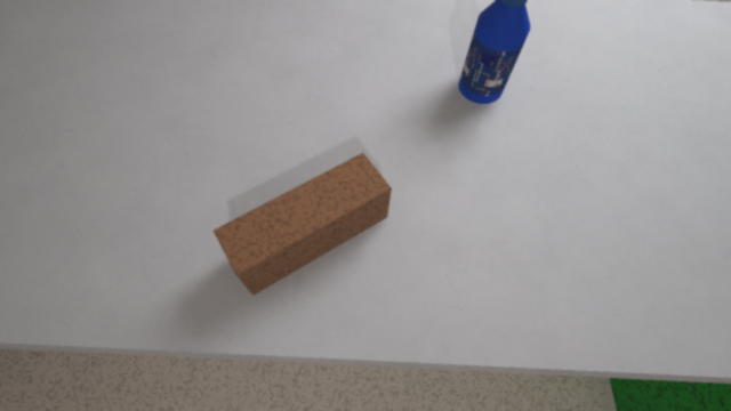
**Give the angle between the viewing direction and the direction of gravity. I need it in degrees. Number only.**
28

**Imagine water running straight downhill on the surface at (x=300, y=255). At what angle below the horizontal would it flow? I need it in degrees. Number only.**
90

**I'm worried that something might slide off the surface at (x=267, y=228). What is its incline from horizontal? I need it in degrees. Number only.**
0

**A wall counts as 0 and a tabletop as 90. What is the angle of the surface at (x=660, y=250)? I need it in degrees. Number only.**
90

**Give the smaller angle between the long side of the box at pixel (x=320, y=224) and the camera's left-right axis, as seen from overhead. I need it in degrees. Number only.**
33

